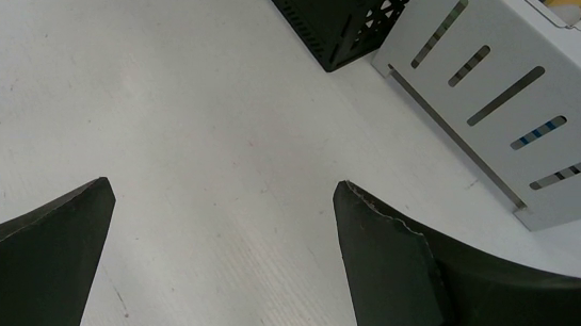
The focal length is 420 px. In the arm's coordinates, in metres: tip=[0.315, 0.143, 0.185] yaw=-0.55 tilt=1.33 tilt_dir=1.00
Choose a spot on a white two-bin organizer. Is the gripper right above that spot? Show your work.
White two-bin organizer: pixel (478, 50)
Spot straight below the gripper: (212, 267)
Gap right in the picture ≈ 0.169 m
Gap up in the picture ≈ 0.127 m
Picture right, in the arm's axes = (cos(yaw), sin(yaw)) = (cos(-0.55), sin(-0.55)) = (0.853, -0.523)
Picture up, in the arm's axes = (-sin(yaw), cos(yaw)) = (0.523, 0.853)
Move = gap right * picture right + gap up * picture up = 0.169 * (0.853, -0.523) + 0.127 * (0.523, 0.853) = (0.211, 0.020) m
New position = tip + move = (0.315, 0.143) + (0.211, 0.020) = (0.526, 0.163) m
Length of the move = sqrt(0.211^2 + 0.020^2) = 0.212 m
Lined up (within 0.02 m)? 0.212 >= 0.02, so no
